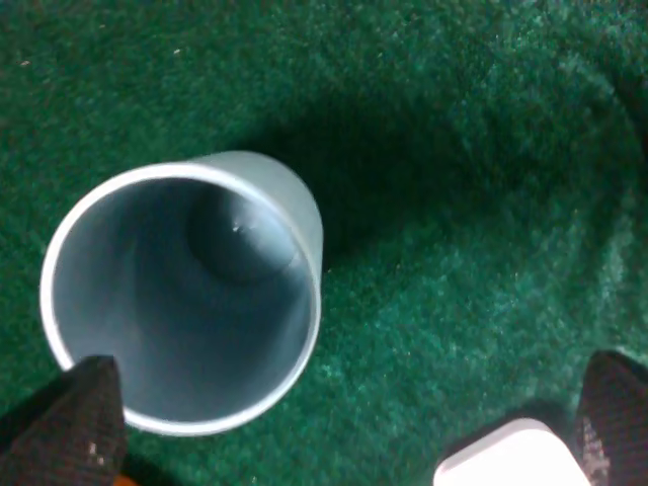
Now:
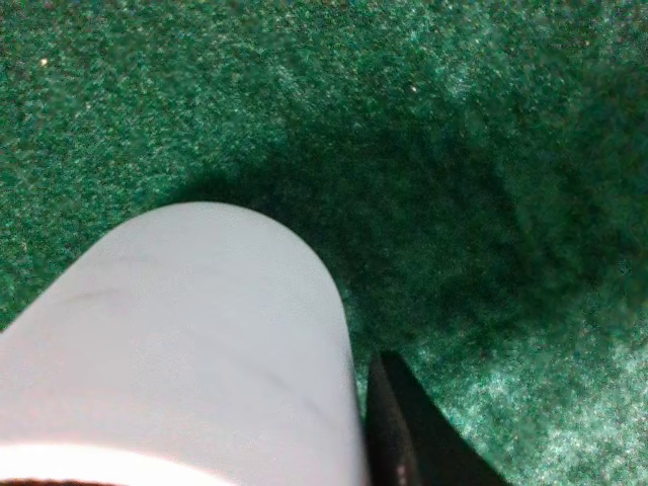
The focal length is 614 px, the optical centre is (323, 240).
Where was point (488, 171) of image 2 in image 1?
[443, 117]
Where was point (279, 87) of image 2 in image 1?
[316, 66]
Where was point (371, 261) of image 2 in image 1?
[372, 176]
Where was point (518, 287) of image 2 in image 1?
[466, 192]
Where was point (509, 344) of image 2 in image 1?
[462, 231]
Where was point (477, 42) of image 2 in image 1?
[433, 38]
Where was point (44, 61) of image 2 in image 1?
[177, 53]
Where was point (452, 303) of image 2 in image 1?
[424, 204]
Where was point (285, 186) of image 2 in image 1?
[318, 128]
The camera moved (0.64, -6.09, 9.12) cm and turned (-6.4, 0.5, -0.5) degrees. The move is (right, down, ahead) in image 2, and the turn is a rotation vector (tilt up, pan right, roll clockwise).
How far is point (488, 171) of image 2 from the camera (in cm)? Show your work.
Same point in image 1: (443, 117)
Lens distortion: small
With the camera's turn undone = (443, 117) rotated by (6.4, -0.5, 0.5) degrees = (442, 45)
Parallax in y = 45 - 171 = -126 px
Pixels from centre = 45 - 240 = -195 px
Depth = (focal length × move down - pixels from centre × move ahead) / parallax = (614 × (-6.09) - (-195) × 9.12) / (-126) = (-3739.26 - (-1778.4)) / (-126) = -1960.86 / (-126) = 15.6 cm
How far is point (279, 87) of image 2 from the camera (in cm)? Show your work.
Same point in image 1: (316, 66)
Lens distortion: small
With the camera's turn undone = (316, 66) rotated by (6.4, -0.5, 0.5) degrees = (312, -11)
Parallax in y = -11 - 87 = -98 px
Pixels from centre = -11 - 240 = -251 px
Depth = (focal length × move down - pixels from centre × move ahead) / parallax = (614 × (-6.09) - (-251) × 9.12) / (-98) = (-3739.26 - (-2289.12)) / (-98) = -1450.14 / (-98) = 14.8 cm
